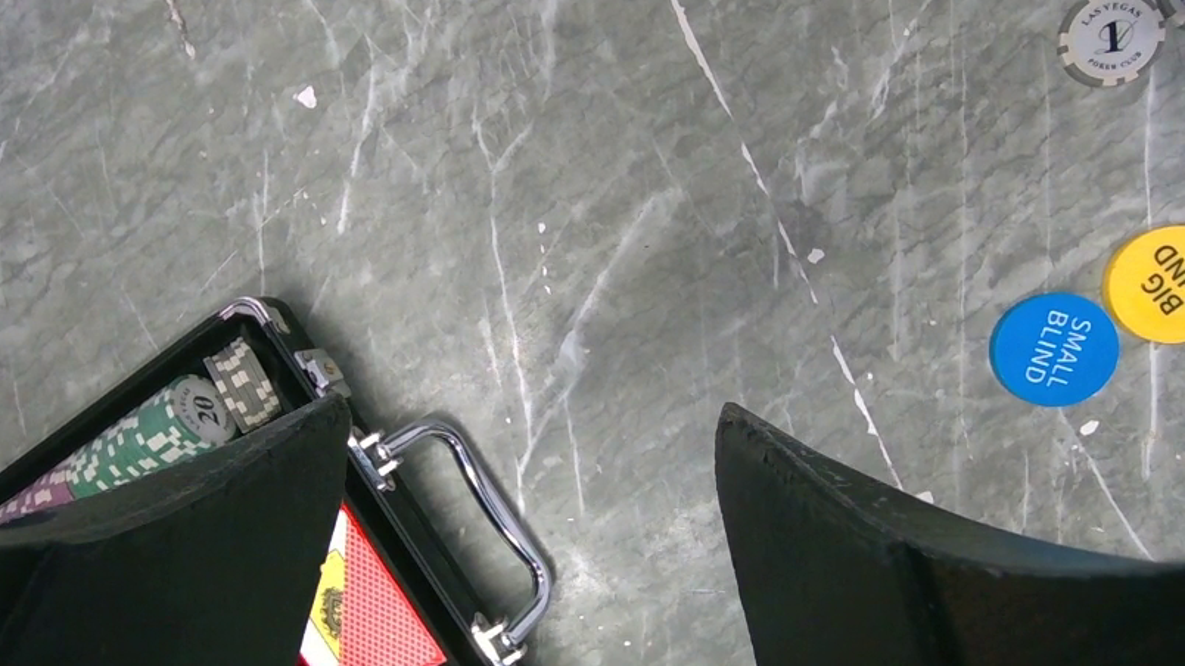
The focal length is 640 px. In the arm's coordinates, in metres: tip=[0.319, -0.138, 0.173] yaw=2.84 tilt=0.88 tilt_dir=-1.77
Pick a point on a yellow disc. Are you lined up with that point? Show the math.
Yellow disc: pixel (1144, 282)
Where the gripper would land if lowered straight down: (585, 368)
Error right in the image: about 0.240 m
Error up in the image: about 0.043 m
Image right, in the arm's axes = (cos(yaw), sin(yaw)) = (cos(2.84), sin(2.84)) = (-0.955, 0.297)
Image up, in the arm's axes = (-sin(yaw), cos(yaw)) = (-0.297, -0.955)
Move = error right * image right + error up * image up = 0.240 * (-0.955, 0.297) + 0.043 * (-0.297, -0.955) = (-0.242, 0.030) m
Target = tip + move = (0.319, -0.138) + (-0.242, 0.030) = (0.077, -0.108) m
Length of the move = sqrt((-0.242)^2 + 0.030^2) = 0.244 m
Lined up (within 0.02 m)? 0.244 >= 0.02, so no
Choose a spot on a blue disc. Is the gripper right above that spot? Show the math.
Blue disc: pixel (1053, 341)
Where the gripper would land if lowered straight down: (585, 368)
Error right in the image: about 0.205 m
Error up in the image: about 0.018 m
Image right, in the arm's axes = (cos(yaw), sin(yaw)) = (cos(2.84), sin(2.84)) = (-0.955, 0.297)
Image up, in the arm's axes = (-sin(yaw), cos(yaw)) = (-0.297, -0.955)
Move = error right * image right + error up * image up = 0.205 * (-0.955, 0.297) + 0.018 * (-0.297, -0.955) = (-0.201, 0.044) m
Target = tip + move = (0.319, -0.138) + (-0.201, 0.044) = (0.118, -0.094) m
Length of the move = sqrt((-0.201)^2 + 0.044^2) = 0.206 m
Lined up (within 0.02 m)? 0.206 >= 0.02, so no
